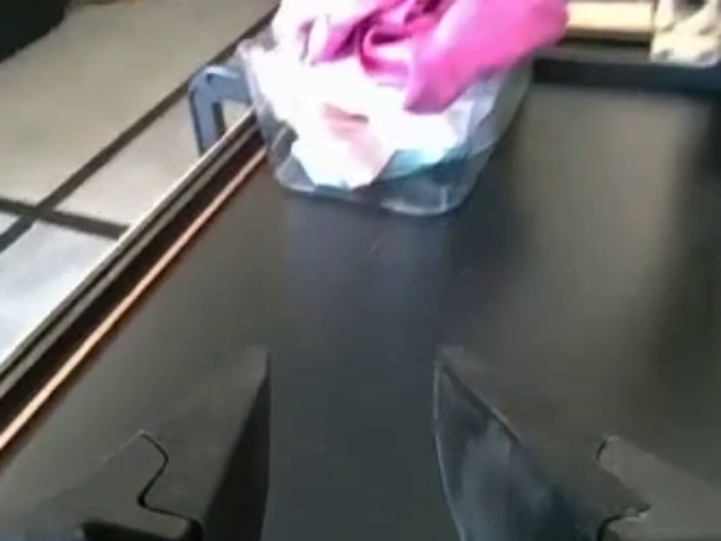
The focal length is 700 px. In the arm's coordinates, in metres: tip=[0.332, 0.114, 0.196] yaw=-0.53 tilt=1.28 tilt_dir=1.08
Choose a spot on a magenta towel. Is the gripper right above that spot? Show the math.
Magenta towel: at (443, 9)
Where the gripper would land: below the image
Gap right in the image: about 0.082 m
Gap up in the image: about 0.422 m
Image right, in the arm's axes = (cos(yaw), sin(yaw)) = (cos(-0.53), sin(-0.53)) = (0.863, -0.506)
Image up, in the arm's axes = (-sin(yaw), cos(yaw)) = (0.506, 0.863)
Move = gap right * image right + gap up * image up = 0.082 * (0.863, -0.506) + 0.422 * (0.506, 0.863) = (0.284, 0.323) m
New position = tip + move = (0.332, 0.114) + (0.284, 0.323) = (0.616, 0.437) m
Length of the move = sqrt(0.284^2 + 0.323^2) = 0.430 m
Lined up (within 0.02 m)? 0.430 >= 0.02, so no
